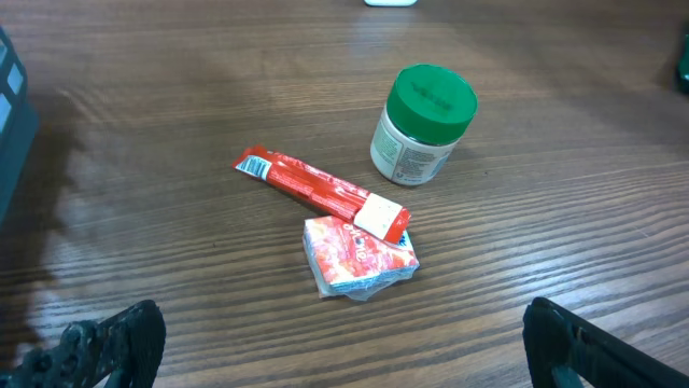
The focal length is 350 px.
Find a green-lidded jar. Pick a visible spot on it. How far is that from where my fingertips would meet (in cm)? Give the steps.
Where the fingertips would meet: pixel (342, 318), depth ≈ 9.5 cm
Green-lidded jar: pixel (432, 106), depth ≈ 25.5 cm
Ahead = object depth − fingertip depth = 25.5 − 9.5 = 16.0 cm
Right of the fingertips ≈ 6.4 cm
Down from the fingertips ≈ -9.8 cm
Total distance = √(ahead² + right² + down²) = √(16.0² + 6.4² + (-9.8)²) = 19.8 cm
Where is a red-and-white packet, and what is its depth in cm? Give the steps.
Location: (362, 208)
Opposite edges: (315, 203), (329, 174)
Size in pixels = √((329 − 315)² + (203 − 174)²) = 32 px
True size ≈ 2.5 cm
Distance from the camera = focal length × true size / size in pixels = 350 × 2.5 / 32 = 27.3 cm
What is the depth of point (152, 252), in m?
0.245
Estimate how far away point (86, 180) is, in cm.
26.5
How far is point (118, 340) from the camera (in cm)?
7.6
